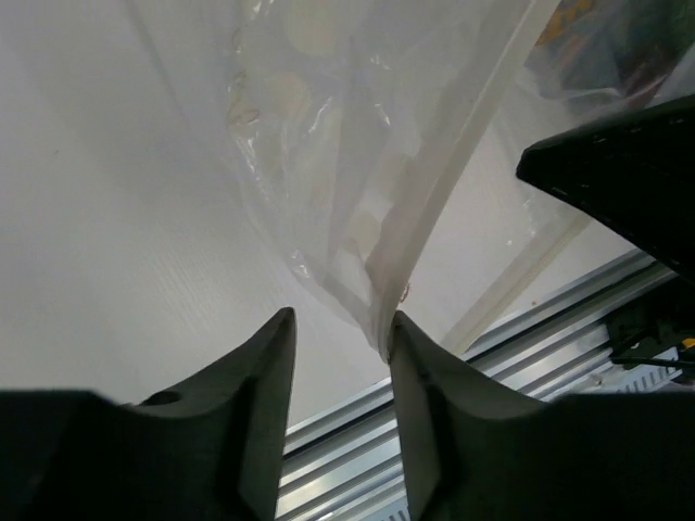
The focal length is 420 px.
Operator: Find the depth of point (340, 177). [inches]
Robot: Around 14.1 inches.
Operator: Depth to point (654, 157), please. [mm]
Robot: Looks like 133 millimetres.
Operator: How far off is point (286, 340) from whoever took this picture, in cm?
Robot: Looks like 12.3 centimetres.
